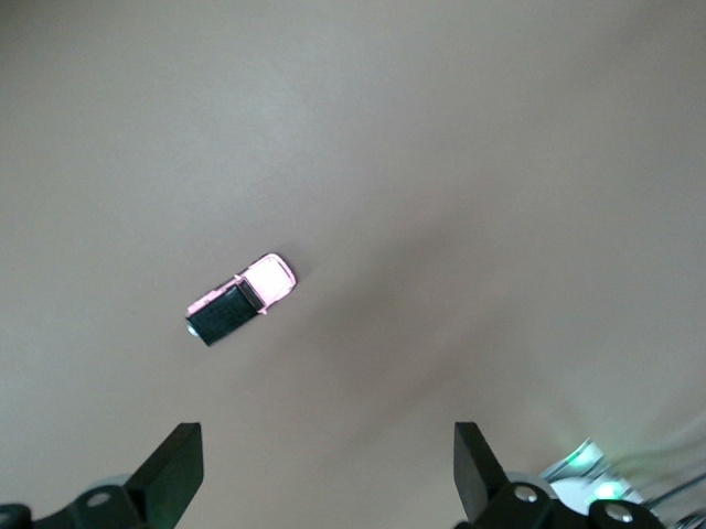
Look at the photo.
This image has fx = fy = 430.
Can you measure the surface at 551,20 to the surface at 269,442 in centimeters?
62.2
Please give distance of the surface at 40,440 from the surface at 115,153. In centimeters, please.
37.3
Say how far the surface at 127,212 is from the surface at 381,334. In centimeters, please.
33.4
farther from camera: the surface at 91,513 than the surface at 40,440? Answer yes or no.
No
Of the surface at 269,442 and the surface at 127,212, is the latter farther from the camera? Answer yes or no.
No
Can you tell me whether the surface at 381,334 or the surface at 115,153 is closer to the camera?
surface at 115,153
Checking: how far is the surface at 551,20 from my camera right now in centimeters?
48.4
